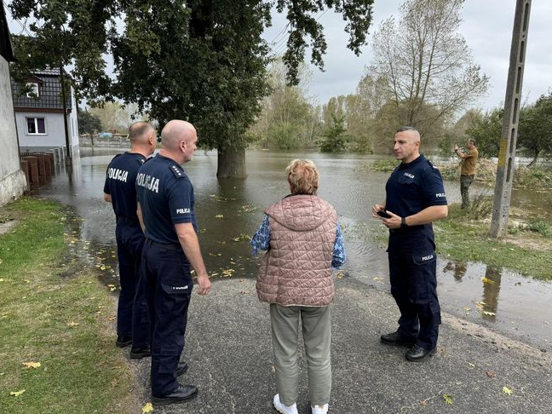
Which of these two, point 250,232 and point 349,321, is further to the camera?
point 250,232

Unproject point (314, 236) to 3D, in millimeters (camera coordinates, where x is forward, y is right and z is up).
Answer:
(2645, 250, -190)

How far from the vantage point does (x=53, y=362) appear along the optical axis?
3508 mm

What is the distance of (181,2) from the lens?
361 inches

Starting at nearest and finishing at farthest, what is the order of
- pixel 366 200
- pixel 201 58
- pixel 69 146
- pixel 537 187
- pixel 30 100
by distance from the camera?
pixel 201 58, pixel 366 200, pixel 537 187, pixel 69 146, pixel 30 100

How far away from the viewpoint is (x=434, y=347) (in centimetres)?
376

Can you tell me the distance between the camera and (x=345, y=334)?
418cm

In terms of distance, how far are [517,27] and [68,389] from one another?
9176mm

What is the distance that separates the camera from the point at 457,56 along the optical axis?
2814 centimetres

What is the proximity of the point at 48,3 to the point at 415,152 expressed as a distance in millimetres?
7557

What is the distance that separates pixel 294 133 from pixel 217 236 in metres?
49.9

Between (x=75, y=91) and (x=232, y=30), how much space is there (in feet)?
19.4

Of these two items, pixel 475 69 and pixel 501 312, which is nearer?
pixel 501 312

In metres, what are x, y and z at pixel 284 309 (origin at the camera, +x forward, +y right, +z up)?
(2.75, 0.06, -0.69)

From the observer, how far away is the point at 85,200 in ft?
41.6

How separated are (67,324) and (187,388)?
188cm

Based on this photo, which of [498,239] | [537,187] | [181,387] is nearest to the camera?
[181,387]

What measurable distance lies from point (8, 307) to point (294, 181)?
3922 millimetres

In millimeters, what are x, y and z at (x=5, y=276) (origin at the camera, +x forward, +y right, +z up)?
(5625, -3731, -957)

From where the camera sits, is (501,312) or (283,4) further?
(283,4)

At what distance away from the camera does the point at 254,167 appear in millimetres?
26565

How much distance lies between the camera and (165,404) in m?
3.00

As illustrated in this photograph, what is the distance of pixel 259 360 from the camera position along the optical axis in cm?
362
